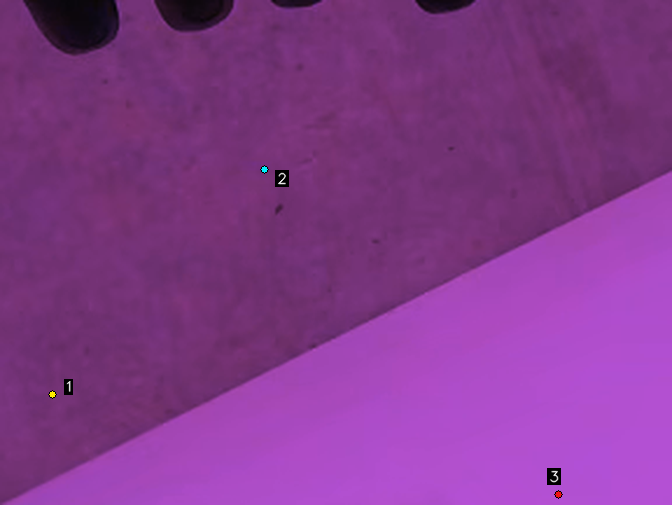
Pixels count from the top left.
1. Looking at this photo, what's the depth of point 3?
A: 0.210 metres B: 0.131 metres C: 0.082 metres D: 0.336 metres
D
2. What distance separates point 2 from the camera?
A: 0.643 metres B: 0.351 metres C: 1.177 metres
A
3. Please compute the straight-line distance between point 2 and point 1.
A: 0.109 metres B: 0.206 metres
B
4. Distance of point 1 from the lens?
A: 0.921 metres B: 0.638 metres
B
